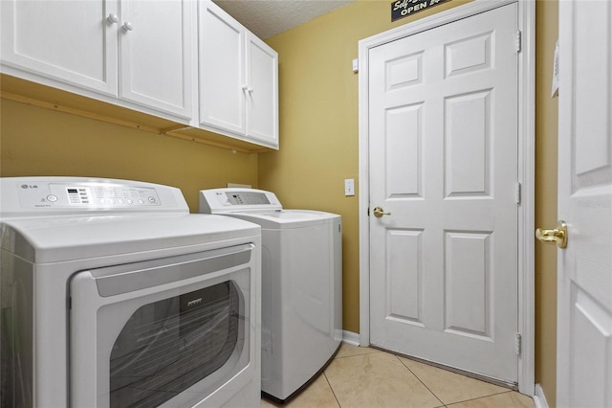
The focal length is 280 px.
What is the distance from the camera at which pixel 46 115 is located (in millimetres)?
1242

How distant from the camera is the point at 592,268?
1.58 feet

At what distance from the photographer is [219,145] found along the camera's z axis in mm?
2080

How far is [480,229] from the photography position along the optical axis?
157 centimetres

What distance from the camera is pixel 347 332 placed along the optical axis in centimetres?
201

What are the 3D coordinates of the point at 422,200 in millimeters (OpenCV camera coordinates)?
(735, -21, 1744)

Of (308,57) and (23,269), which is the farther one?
(308,57)

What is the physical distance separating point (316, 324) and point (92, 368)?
3.72 ft

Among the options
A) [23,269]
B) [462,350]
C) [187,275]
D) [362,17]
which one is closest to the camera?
[23,269]

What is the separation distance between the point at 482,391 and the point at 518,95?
1582 millimetres

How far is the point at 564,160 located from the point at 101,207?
1544mm

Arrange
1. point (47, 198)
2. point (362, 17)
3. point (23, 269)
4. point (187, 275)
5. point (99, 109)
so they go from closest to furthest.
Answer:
point (23, 269) < point (187, 275) < point (47, 198) < point (99, 109) < point (362, 17)

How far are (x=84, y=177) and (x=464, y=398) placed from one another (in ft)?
7.05

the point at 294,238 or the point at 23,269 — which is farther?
the point at 294,238

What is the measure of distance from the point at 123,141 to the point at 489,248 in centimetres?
213

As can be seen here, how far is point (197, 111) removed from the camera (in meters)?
1.55

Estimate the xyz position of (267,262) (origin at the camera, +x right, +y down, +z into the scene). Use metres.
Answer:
(-0.20, 0.30, 1.41)

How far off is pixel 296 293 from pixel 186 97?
3.93 ft

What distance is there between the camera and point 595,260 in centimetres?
47

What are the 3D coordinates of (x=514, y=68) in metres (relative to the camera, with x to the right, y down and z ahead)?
(1.12, -0.72, 1.48)

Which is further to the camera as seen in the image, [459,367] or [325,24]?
[325,24]

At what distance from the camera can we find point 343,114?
80.4 inches

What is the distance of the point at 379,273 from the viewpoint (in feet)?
6.21
